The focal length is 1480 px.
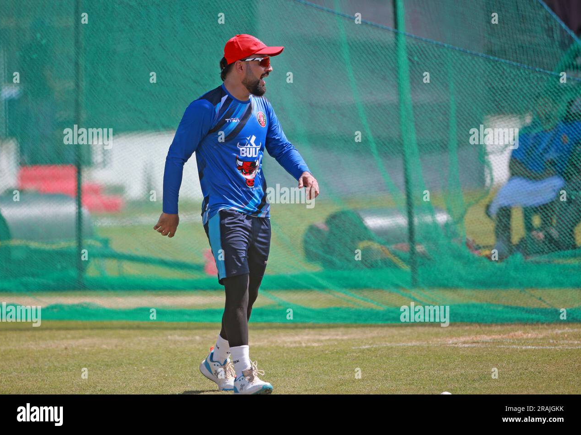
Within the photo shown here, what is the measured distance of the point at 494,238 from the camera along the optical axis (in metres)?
15.2

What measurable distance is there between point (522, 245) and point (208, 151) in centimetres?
632

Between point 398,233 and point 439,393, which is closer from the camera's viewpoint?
point 439,393

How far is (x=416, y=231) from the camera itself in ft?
50.9

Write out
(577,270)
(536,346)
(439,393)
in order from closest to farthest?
(439,393) < (536,346) < (577,270)

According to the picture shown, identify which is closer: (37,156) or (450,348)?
(450,348)

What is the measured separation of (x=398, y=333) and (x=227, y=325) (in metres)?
5.08

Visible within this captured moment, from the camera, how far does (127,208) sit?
16437mm

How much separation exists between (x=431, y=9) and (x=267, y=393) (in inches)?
303

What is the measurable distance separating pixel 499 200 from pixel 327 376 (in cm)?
539

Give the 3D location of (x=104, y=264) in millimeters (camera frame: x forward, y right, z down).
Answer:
(16172, -2033, 515)

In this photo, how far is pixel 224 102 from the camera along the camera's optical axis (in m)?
9.48

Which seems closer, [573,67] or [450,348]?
[450,348]

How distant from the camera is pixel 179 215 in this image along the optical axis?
16500mm

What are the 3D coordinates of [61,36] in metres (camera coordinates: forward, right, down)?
(16.41, -2.54, -2.01)

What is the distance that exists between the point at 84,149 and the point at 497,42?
15.7 ft

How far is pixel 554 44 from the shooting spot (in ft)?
48.6

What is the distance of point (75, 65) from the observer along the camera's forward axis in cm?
1637

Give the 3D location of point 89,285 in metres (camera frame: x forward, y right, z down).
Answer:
(16.12, -2.19, 0.74)

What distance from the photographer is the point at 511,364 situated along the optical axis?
35.3ft

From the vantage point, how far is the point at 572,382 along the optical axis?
9430 millimetres

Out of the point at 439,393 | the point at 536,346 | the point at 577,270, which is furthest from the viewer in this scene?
the point at 577,270

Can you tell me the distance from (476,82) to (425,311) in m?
2.42
